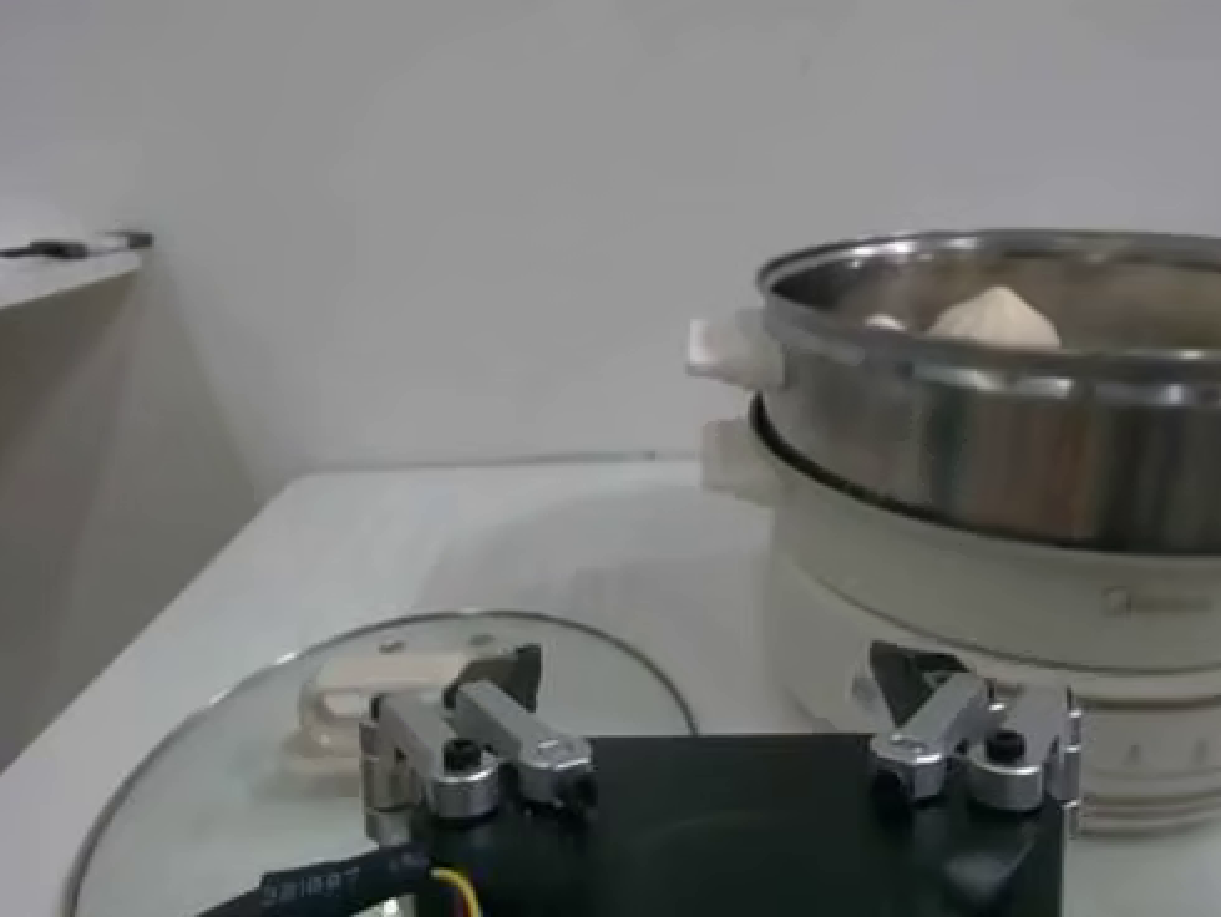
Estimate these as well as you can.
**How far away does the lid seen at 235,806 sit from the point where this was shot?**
38.9 centimetres.

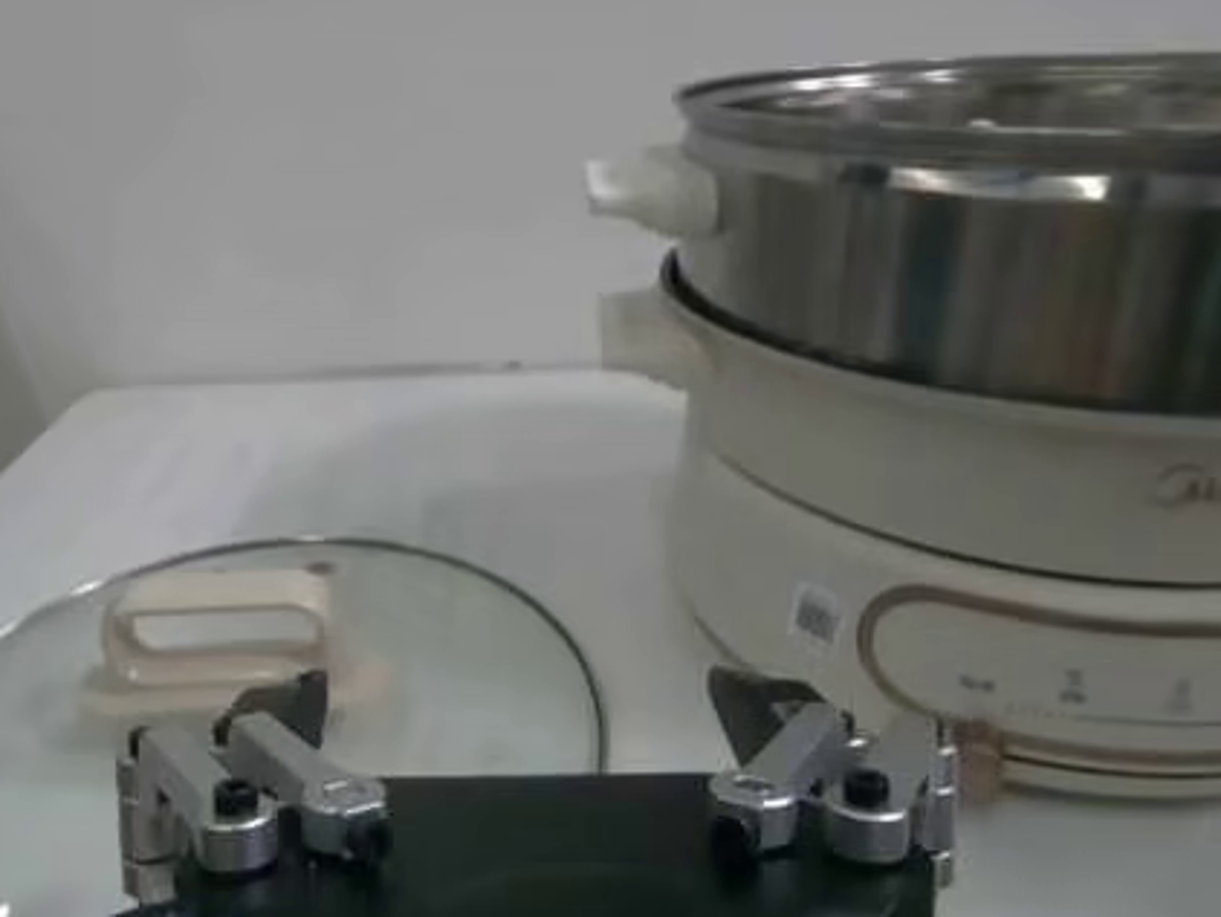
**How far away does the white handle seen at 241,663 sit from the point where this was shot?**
35.5 centimetres.

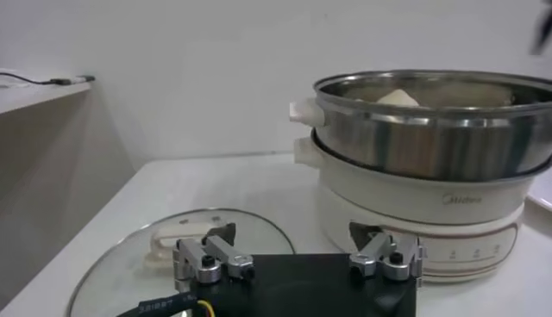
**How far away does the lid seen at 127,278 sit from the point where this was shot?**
37.3 centimetres.

